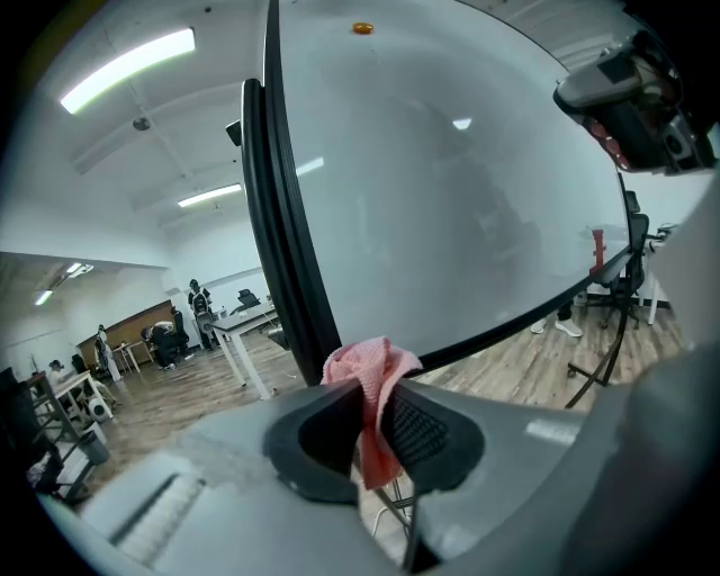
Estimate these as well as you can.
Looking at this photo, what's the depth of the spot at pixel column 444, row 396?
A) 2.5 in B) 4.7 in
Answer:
A
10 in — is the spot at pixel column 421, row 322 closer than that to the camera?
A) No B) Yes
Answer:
B
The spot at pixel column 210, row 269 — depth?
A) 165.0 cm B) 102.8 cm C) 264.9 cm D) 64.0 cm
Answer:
C
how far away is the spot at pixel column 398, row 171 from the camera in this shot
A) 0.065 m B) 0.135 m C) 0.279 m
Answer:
B
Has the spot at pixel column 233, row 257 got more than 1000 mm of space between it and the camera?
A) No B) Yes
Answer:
B
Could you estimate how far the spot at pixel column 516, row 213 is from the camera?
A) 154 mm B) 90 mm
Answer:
A
